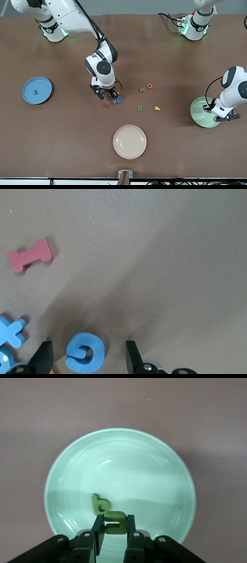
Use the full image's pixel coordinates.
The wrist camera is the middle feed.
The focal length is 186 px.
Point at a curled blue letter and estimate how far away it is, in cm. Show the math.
Pixel: (86, 352)
Edges: (84, 373), (86, 332)
Apparent span = √((86 - 84)² + (373 - 332)²) = 41 px
Real span ≈ 3.3 cm
Depth = focal length · real span / apparent span = 186 · 3.3 / 41 = 15.0 cm
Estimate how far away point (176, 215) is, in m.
0.142
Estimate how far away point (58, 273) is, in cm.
14.7
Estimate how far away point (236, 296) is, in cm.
14.9
